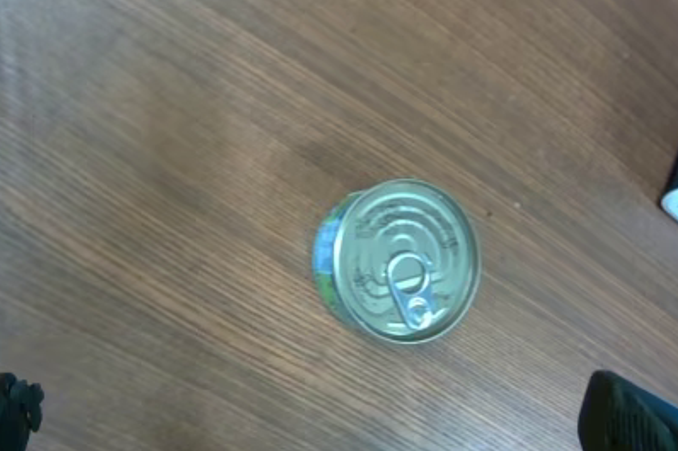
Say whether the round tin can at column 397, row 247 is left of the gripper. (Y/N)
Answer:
N.
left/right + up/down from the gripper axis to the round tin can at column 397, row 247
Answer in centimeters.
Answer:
Right 4.3 centimeters, down 5.7 centimeters.
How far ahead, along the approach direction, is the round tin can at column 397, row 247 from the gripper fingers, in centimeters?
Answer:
15.1 centimeters.
